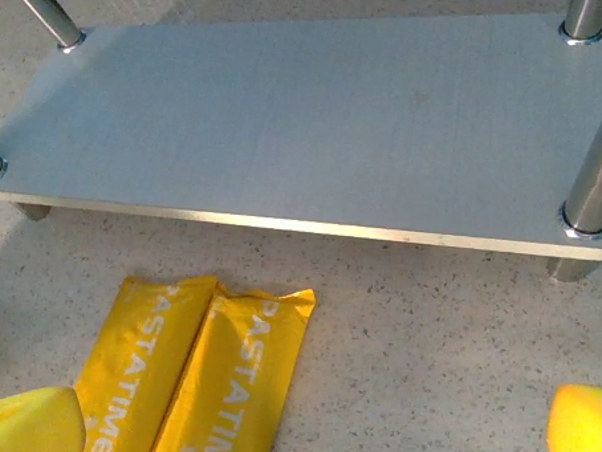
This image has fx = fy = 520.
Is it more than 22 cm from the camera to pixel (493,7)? Yep
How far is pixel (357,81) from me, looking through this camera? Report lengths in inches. 15.7 in
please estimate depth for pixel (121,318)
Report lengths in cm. 38.8 cm
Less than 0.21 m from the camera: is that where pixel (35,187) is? Nope
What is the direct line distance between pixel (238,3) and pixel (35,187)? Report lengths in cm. 31.4 cm
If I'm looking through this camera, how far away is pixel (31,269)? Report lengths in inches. 18.3 in
